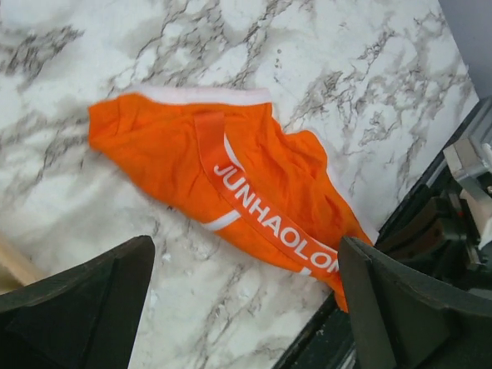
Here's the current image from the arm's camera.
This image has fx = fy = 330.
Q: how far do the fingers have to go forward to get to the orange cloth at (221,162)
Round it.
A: 0.15 m
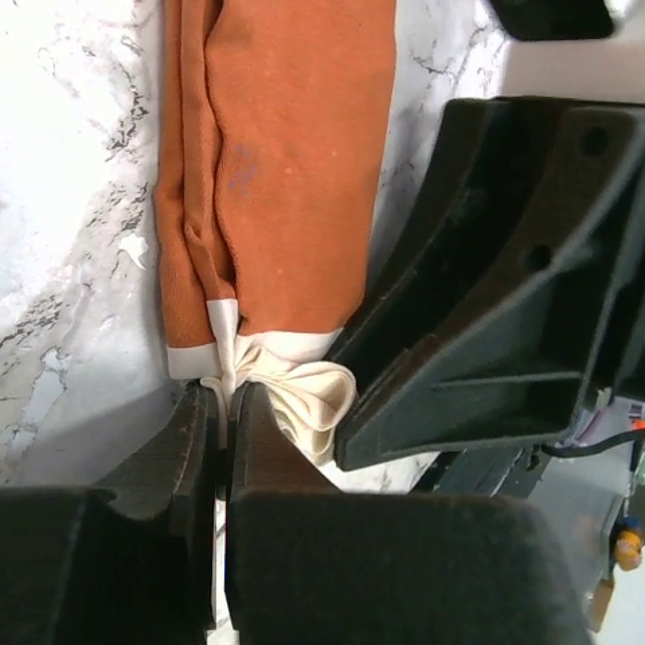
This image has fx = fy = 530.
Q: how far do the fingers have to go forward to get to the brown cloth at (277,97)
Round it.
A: 0.06 m
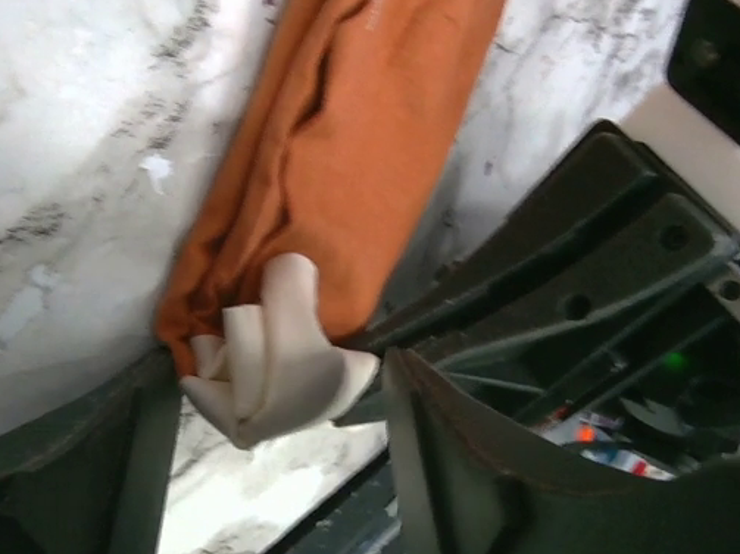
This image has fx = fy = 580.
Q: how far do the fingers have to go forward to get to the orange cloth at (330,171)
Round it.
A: 0.04 m
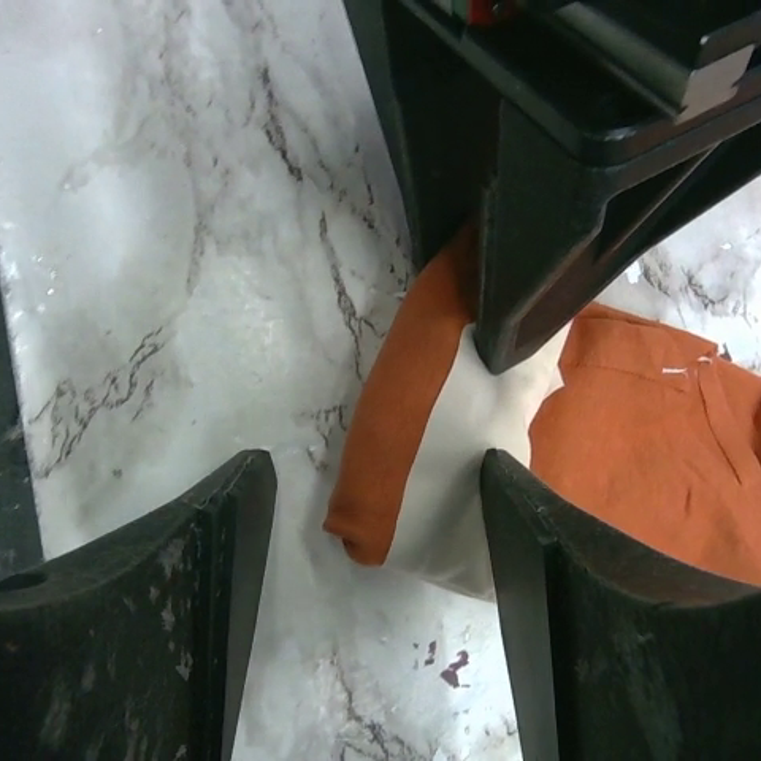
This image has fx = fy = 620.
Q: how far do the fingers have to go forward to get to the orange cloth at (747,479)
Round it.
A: 0.02 m
